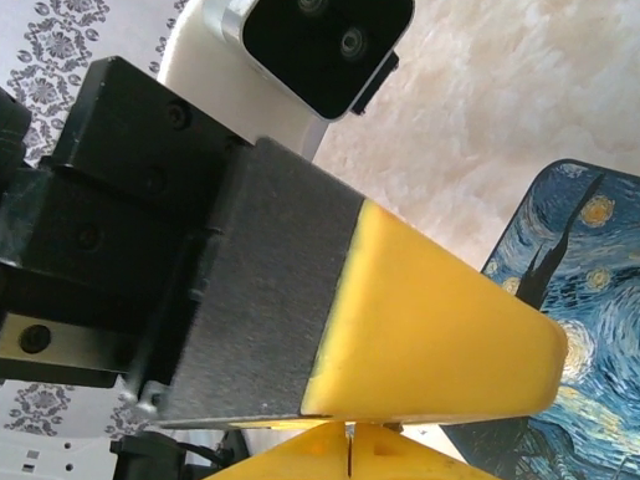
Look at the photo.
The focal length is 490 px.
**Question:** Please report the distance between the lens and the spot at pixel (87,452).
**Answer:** About 42.7 centimeters

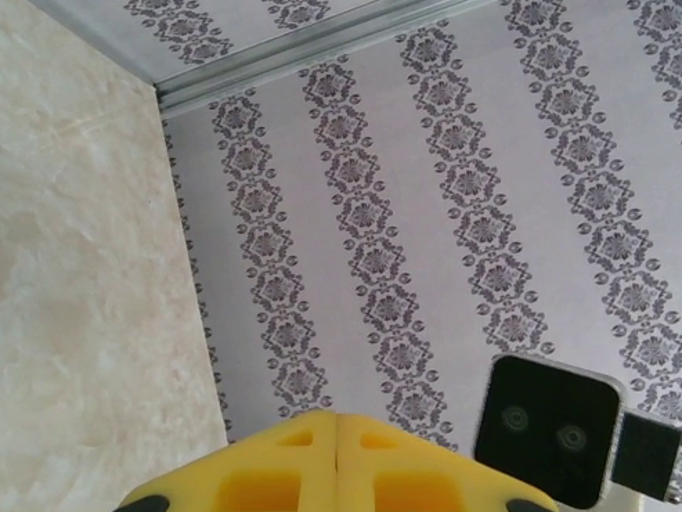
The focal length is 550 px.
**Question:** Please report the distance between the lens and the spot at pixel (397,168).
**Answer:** About 68.0 centimeters

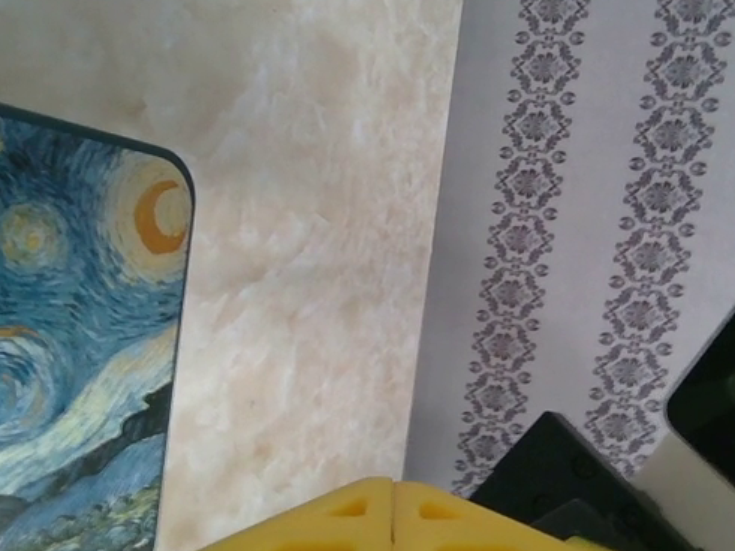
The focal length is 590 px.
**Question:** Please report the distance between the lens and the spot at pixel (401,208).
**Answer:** About 50.3 centimeters

